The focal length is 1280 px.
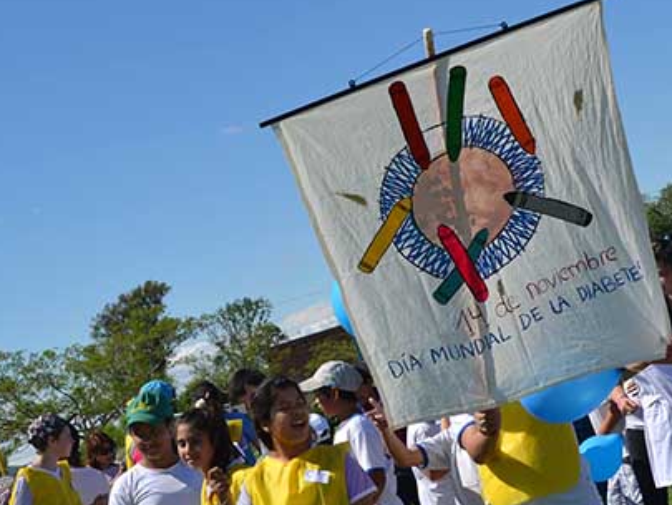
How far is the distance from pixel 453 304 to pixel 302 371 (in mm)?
68847

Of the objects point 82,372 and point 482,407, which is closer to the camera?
point 482,407

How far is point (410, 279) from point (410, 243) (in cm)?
15

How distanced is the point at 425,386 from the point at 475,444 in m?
0.37

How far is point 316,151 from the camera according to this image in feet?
16.7

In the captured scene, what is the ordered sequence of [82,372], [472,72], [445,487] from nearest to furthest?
[472,72] < [445,487] < [82,372]

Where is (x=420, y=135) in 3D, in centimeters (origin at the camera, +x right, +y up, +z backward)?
(33, 46, -504)

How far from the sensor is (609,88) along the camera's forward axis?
4962 mm

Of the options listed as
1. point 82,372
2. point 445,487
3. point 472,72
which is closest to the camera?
point 472,72

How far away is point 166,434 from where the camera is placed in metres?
6.30

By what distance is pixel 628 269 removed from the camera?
4889 mm

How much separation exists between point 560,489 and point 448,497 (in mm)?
3254

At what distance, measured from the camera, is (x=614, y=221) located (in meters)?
4.92

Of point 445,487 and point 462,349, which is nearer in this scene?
point 462,349

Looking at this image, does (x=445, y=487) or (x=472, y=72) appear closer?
(x=472, y=72)

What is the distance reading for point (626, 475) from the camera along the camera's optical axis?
8.40 metres

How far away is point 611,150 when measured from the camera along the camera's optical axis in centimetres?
492

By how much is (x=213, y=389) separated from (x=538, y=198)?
2.68 m

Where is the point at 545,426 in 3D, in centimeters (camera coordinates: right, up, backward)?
(86, -71, -522)

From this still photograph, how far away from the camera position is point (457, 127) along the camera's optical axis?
16.4 feet

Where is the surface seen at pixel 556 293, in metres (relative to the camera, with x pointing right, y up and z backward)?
(0.86, -0.16, -4.95)

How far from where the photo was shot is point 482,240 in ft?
16.5

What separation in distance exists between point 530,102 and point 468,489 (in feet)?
7.14
